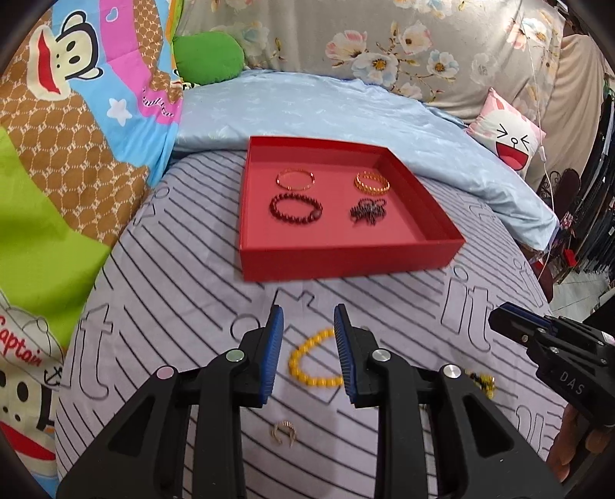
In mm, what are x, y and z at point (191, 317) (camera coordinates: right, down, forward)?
(-101, 59, 183)

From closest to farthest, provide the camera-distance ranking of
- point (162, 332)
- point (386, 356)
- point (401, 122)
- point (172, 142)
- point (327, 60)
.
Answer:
point (386, 356), point (162, 332), point (172, 142), point (401, 122), point (327, 60)

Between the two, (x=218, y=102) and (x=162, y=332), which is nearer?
(x=162, y=332)

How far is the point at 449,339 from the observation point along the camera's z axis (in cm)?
20.0

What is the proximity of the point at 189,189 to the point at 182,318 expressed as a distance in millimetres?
200

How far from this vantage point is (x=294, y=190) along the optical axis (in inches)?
12.82

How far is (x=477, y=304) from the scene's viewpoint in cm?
23.3

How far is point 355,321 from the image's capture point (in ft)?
0.675

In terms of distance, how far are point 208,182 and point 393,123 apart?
0.539 meters

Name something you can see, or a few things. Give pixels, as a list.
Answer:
- pink face pillow (507, 134)
- thin gold bangle (295, 179)
- small gold ring (283, 433)
- dark red bead bracelet (296, 207)
- yellow bead bracelet (313, 363)
- cartoon monkey blanket (77, 96)

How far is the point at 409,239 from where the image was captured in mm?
292

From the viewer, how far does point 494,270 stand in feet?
0.913

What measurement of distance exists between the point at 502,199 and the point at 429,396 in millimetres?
628

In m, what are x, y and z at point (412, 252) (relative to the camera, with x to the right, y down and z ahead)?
(0.105, 0.003, 0.221)

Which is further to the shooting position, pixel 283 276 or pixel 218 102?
pixel 218 102

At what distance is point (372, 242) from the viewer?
0.278m

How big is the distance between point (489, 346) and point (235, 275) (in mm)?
293

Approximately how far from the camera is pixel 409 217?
325 millimetres
